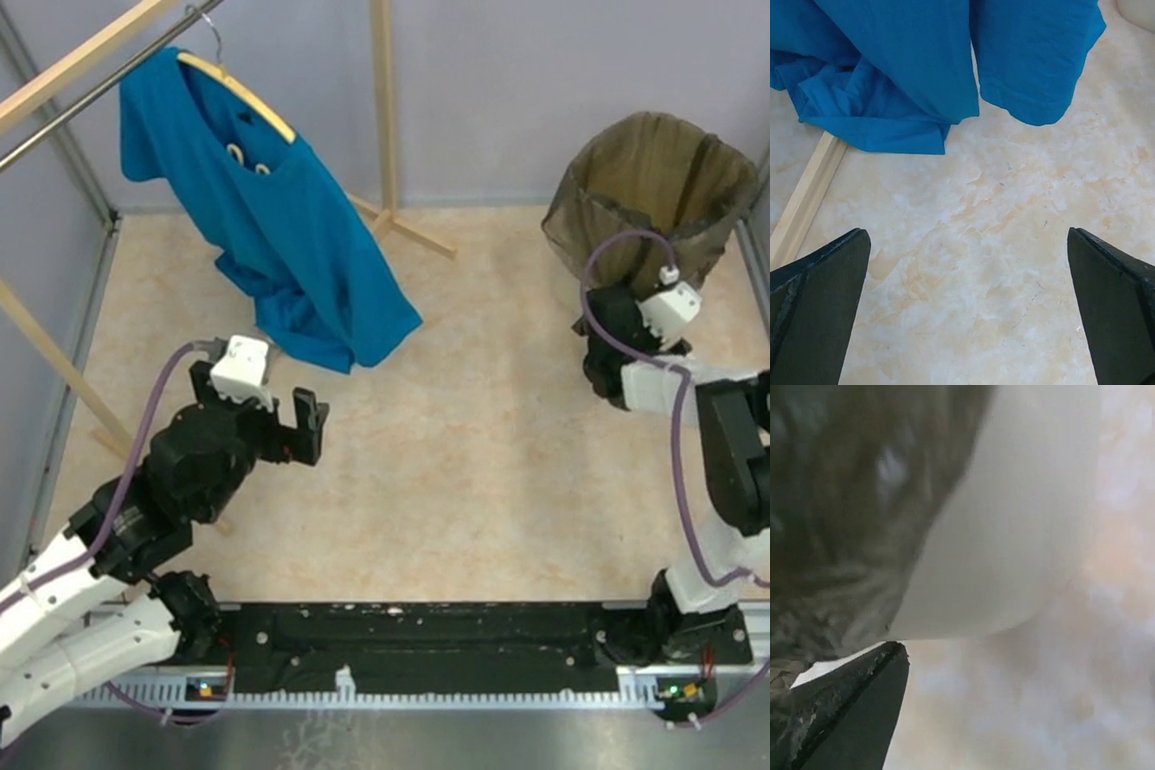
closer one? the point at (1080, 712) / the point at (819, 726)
Looks like the point at (819, 726).
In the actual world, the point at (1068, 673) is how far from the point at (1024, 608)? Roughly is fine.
About 3 cm.
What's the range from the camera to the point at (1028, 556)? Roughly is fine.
Roughly 19 cm from the viewpoint.
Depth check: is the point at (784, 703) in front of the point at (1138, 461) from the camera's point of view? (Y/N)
Y
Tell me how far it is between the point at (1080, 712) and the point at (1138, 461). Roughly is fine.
11 cm or so.
